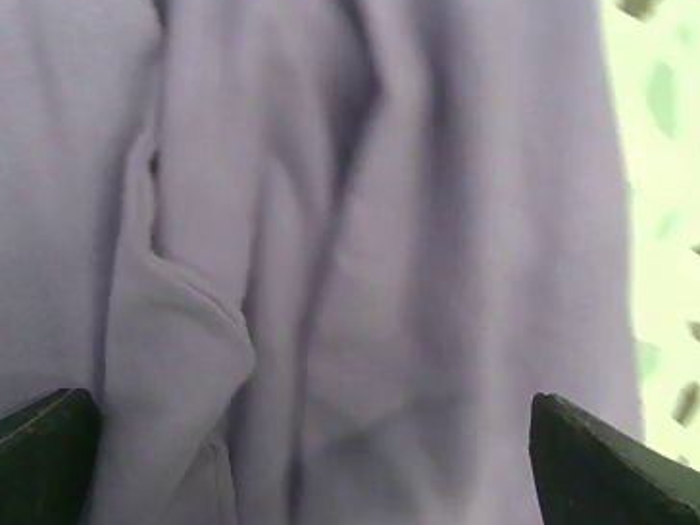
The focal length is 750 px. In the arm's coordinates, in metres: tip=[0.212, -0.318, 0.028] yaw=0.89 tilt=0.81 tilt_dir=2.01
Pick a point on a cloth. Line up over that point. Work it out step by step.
Cloth: pixel (199, 122)
Spot straight below the gripper: (275, 386)
Offset right in the picture: about -0.016 m
Offset up in the picture: about 0.056 m
Picture right, in the arm's axes = (cos(yaw), sin(yaw)) = (cos(0.89), sin(0.89)) = (0.629, 0.777)
Picture up, in the arm's axes = (-sin(yaw), cos(yaw)) = (-0.777, 0.629)
Move = offset right * picture right + offset up * picture up = -0.016 * (0.629, 0.777) + 0.056 * (-0.777, 0.629) = (-0.054, 0.023) m
Target = tip + move = (0.212, -0.318) + (-0.054, 0.023) = (0.158, -0.295) m
Distance to move = sqrt((-0.054)^2 + 0.023^2) = 0.059 m
Lined up already (within 0.02 m)? 0.059 >= 0.02, so no
